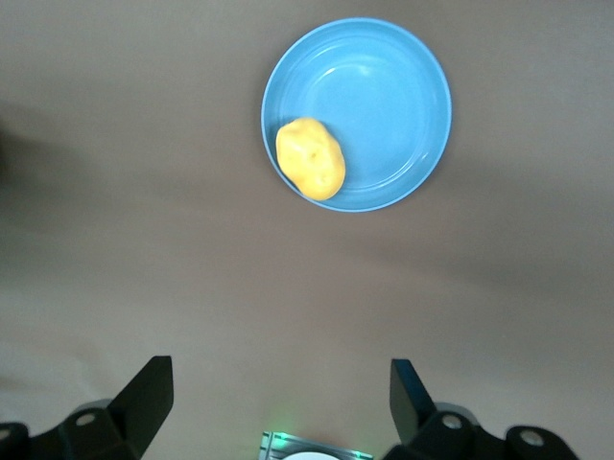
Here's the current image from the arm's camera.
<question>Would the gripper have to move left or right to meet the blue plate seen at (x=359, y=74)?</question>
<answer>Right</answer>
<question>For pointing straight at the blue plate, is the needed shift up or down in the camera frame?</question>
<answer>Up</answer>
<question>How far ahead, along the approach direction, is the blue plate from the gripper fingers? Report lengths in cm.</question>
<answer>25.0 centimetres</answer>
